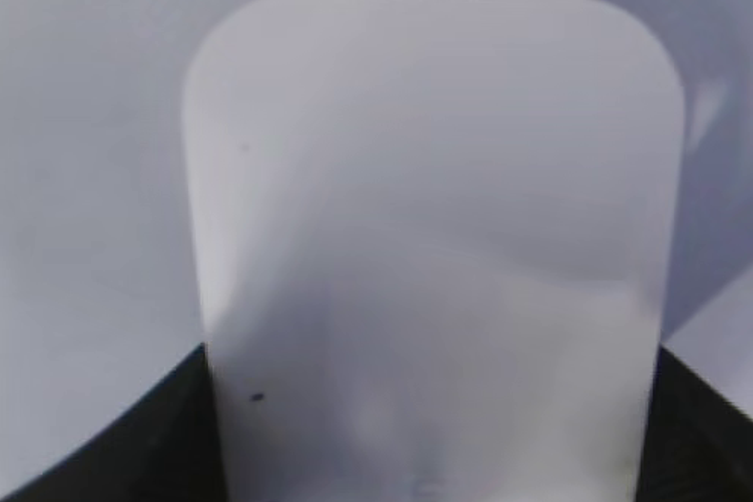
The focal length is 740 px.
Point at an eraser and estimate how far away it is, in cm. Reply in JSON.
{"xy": [433, 272], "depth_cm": 10.0}
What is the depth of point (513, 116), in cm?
9.2
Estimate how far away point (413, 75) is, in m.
0.09
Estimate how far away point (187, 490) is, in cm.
9.0
